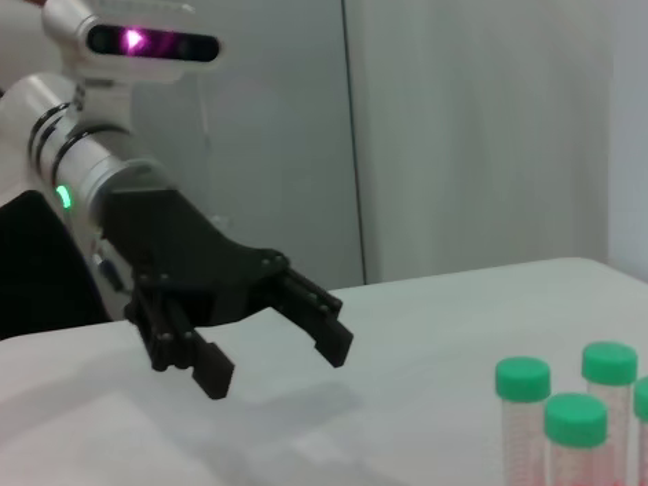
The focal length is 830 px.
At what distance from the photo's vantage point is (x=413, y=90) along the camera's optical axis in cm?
173.6

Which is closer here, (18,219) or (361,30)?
(18,219)

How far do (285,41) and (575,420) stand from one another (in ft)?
6.725

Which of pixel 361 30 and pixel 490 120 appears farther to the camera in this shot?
pixel 361 30

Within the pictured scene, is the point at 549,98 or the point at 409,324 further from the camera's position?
the point at 549,98

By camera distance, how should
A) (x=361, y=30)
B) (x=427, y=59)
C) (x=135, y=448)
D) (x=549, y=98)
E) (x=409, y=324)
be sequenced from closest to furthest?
(x=135, y=448)
(x=409, y=324)
(x=549, y=98)
(x=427, y=59)
(x=361, y=30)

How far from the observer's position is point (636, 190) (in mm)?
869

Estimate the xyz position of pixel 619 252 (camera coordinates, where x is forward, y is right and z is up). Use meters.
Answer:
(0.919, 0.329, -0.011)

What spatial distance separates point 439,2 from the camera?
151.8 centimetres

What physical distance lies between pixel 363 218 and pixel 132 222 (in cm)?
188.1

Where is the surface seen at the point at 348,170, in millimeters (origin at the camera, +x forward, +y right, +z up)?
(2327, 69, 205)

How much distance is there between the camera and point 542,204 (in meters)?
1.254

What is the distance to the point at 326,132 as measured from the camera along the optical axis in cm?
229.6

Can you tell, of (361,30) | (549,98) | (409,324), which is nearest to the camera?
(409,324)

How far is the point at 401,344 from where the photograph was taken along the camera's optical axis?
0.726 metres

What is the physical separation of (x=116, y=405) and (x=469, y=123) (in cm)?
98.7

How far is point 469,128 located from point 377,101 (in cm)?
55.5

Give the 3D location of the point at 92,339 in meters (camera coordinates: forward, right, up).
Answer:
(0.779, -0.212, -0.088)

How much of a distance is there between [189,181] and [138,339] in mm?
1576

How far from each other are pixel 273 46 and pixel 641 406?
2036 millimetres

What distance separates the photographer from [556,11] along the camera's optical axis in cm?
111.6

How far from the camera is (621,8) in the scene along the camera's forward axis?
33.19 inches

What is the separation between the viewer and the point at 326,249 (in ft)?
7.846
